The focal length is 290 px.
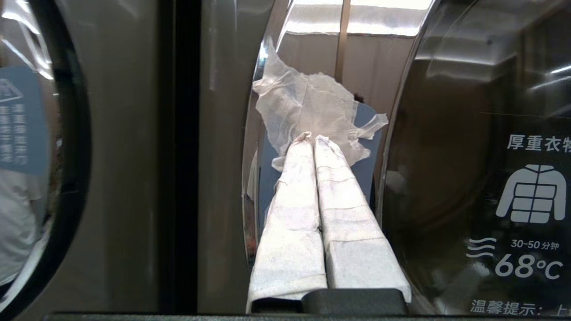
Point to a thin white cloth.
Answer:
[308,107]

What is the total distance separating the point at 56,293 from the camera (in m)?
0.293

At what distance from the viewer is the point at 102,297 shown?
0.294 meters
